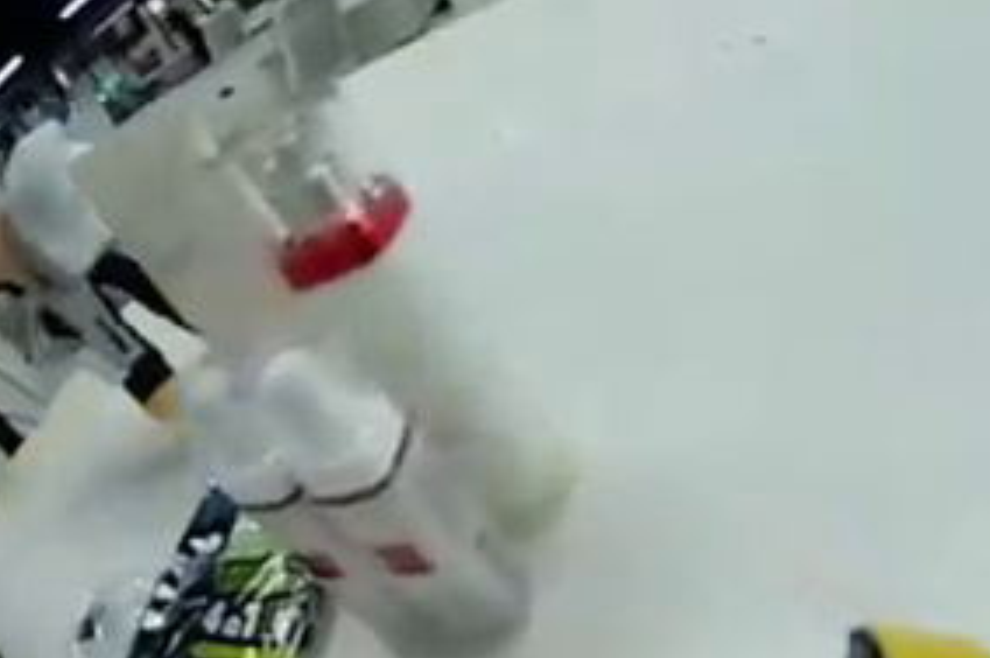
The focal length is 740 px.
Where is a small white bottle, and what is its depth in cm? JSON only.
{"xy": [397, 502], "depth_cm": 19.1}
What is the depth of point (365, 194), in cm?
21.3
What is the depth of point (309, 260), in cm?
20.9
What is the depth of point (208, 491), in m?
0.394
